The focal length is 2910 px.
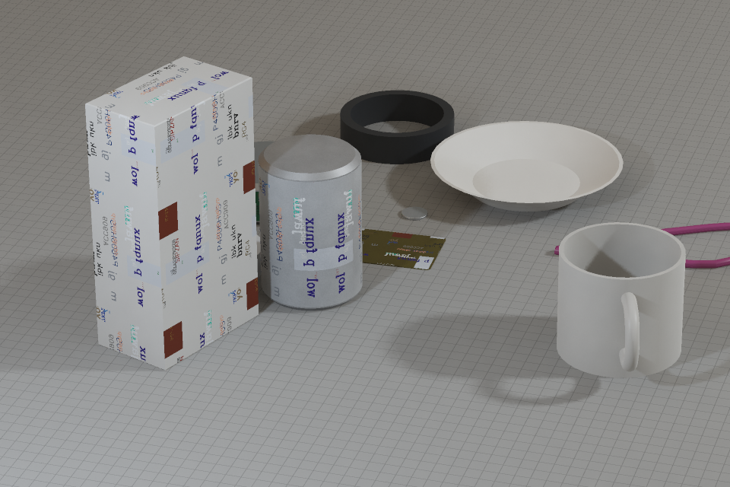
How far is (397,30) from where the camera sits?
2577 millimetres

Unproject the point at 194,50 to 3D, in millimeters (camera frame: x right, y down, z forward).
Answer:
(-149, -168, 2540)

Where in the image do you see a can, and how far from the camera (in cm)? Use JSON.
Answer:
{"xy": [310, 221], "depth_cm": 207.2}

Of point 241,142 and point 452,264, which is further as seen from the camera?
point 452,264

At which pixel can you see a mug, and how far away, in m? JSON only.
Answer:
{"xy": [620, 299], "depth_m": 1.990}

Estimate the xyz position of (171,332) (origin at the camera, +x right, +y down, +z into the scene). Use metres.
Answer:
(-0.134, 0.062, 2.025)

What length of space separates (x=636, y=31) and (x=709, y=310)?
521 millimetres

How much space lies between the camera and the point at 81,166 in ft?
7.646

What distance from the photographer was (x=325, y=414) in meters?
1.976

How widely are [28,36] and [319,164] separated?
578mm

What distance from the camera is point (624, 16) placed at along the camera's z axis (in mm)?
2602

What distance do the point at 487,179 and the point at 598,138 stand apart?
98 mm

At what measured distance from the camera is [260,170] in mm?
2082

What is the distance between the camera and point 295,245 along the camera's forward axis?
6.830 feet

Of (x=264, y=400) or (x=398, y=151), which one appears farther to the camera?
(x=398, y=151)

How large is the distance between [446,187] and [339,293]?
0.717 feet

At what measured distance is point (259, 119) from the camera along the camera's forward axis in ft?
7.905

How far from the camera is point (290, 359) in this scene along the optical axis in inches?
80.49

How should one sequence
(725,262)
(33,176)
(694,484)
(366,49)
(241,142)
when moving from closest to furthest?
(694,484)
(241,142)
(725,262)
(33,176)
(366,49)
